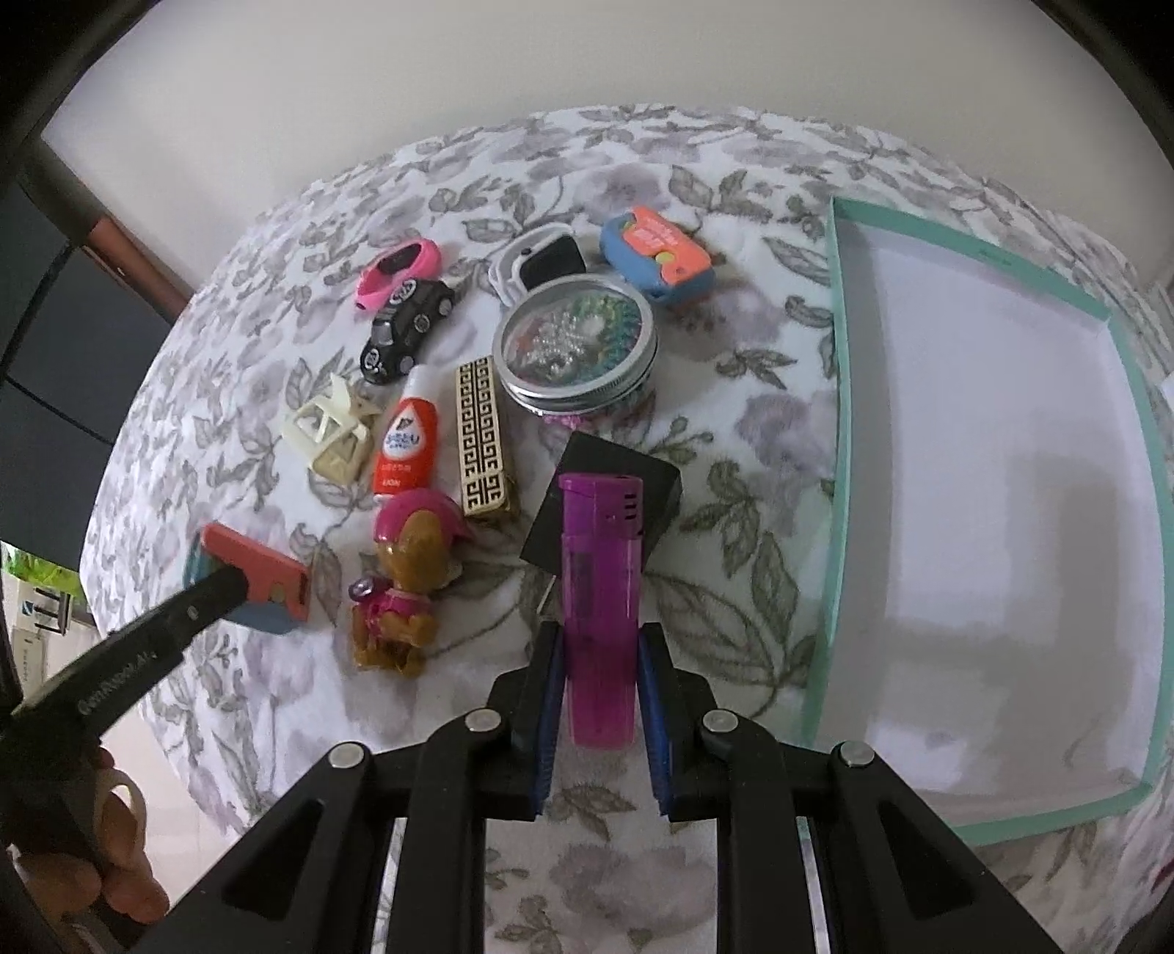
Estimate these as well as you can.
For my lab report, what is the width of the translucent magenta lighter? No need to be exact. 2 cm.
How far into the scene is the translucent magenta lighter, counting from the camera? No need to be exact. 11 cm.
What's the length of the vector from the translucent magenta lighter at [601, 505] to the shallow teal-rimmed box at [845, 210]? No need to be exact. 23 cm.
